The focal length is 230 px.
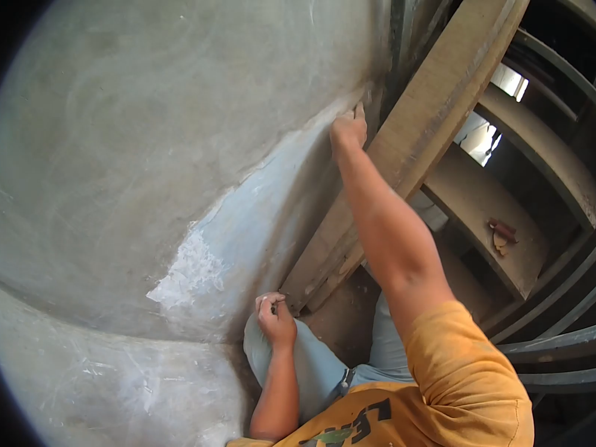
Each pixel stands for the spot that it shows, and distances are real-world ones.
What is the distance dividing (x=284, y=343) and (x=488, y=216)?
1.984ft

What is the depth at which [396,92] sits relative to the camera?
45.8 cm

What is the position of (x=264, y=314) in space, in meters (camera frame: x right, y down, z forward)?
(-0.075, 0.193, 0.460)

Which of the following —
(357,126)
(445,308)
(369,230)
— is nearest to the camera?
(445,308)

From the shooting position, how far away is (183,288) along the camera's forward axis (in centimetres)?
35.9

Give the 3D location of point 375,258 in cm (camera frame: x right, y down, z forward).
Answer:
(11.0, 5.1, 31.5)

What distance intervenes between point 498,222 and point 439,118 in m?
0.339

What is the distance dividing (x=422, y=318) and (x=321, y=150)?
0.395 meters

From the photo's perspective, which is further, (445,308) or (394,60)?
(394,60)

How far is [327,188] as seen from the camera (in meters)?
0.647

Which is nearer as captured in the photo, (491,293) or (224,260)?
(224,260)

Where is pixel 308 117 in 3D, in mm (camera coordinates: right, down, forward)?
(14, -182, 367)

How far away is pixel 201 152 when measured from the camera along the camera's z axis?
0.818 feet

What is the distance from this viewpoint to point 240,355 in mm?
715

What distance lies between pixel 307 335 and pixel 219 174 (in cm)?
45.5

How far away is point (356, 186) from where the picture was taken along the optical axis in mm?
353

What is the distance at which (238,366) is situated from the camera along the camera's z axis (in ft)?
2.059

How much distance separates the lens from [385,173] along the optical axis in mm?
434

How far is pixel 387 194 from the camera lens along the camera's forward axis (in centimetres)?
32.0

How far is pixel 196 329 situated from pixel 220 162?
1.314 ft

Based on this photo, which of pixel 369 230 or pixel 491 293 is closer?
pixel 369 230

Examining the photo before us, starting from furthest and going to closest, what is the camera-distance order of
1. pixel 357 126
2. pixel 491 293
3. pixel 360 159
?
pixel 491 293, pixel 357 126, pixel 360 159

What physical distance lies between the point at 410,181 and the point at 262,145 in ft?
1.011
